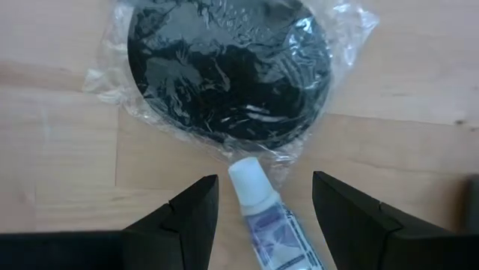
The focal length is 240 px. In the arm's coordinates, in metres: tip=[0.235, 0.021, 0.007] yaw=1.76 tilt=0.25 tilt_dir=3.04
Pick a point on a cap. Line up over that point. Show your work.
Cap: pixel (251, 184)
Spot straight below the gripper: (262, 177)
Gap right in the image ≈ -0.005 m
Gap up in the image ≈ -0.003 m
Image right, in the arm's axes = (cos(yaw), sin(yaw)) = (cos(1.76), sin(1.76)) = (-0.188, 0.982)
Image up, in the arm's axes = (-sin(yaw), cos(yaw)) = (-0.982, -0.188)
Move = gap right * image right + gap up * image up = -0.005 * (-0.188, 0.982) + (-0.003) * (-0.982, -0.188) = (0.004, -0.004) m
Target = tip + move = (0.235, 0.021) + (0.004, -0.004) = (0.239, 0.017) m
Length of the move = sqrt(0.004^2 + (-0.004)^2) = 0.006 m
Lined up before moving (within 0.02 m)? 0.006 < 0.02, so yes
